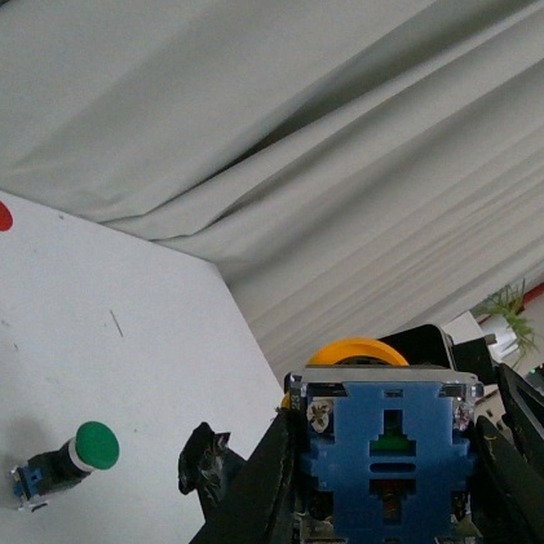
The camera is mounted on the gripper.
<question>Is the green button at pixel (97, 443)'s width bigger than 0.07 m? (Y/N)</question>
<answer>N</answer>
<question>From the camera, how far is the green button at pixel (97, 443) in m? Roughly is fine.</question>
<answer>It's roughly 0.37 m from the lens.</answer>
